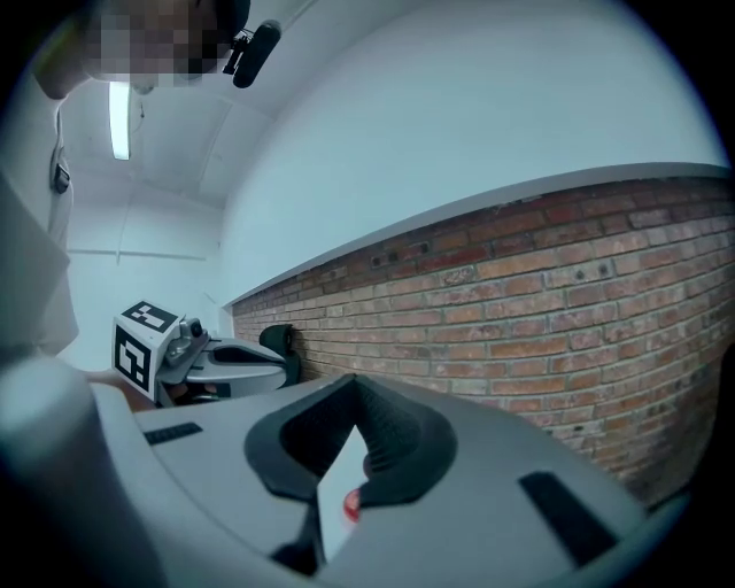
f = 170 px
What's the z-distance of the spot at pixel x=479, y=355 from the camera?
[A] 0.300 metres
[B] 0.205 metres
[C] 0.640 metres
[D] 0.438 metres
D
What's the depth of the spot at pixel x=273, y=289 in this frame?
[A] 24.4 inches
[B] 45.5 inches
B
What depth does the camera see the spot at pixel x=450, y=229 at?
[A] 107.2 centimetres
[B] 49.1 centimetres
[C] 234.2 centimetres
B
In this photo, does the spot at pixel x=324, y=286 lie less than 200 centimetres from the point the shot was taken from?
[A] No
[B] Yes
B
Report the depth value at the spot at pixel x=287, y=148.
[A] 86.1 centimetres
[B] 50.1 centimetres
A
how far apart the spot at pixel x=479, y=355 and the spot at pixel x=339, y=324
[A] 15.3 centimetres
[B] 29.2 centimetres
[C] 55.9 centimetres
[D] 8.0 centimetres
C
